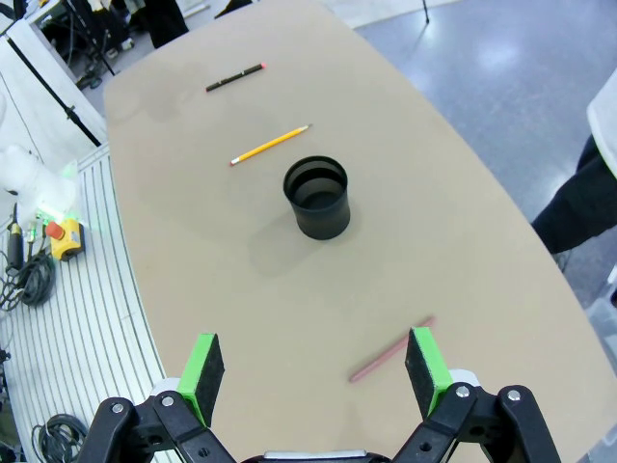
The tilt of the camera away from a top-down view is 24 deg.
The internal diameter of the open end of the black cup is 3.0in.
